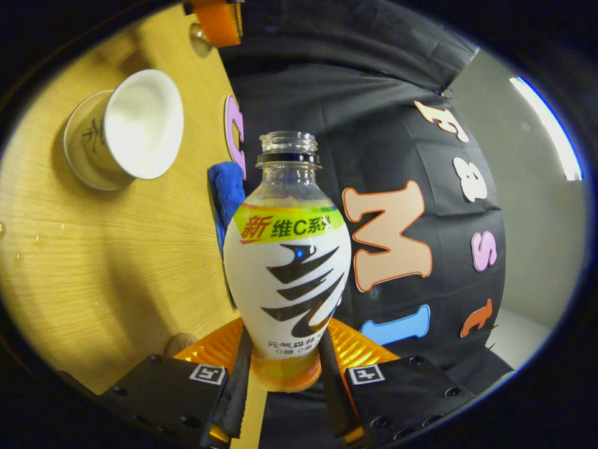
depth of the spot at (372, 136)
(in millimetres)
I'd say 766 millimetres.

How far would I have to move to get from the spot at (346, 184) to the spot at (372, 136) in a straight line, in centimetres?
Looks like 32.6 centimetres.

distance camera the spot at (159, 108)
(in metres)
About 0.105 metres from the camera.

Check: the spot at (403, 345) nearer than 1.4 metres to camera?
Yes

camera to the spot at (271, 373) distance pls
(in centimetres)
9.7 centimetres, roughly.

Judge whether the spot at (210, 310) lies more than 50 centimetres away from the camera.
No

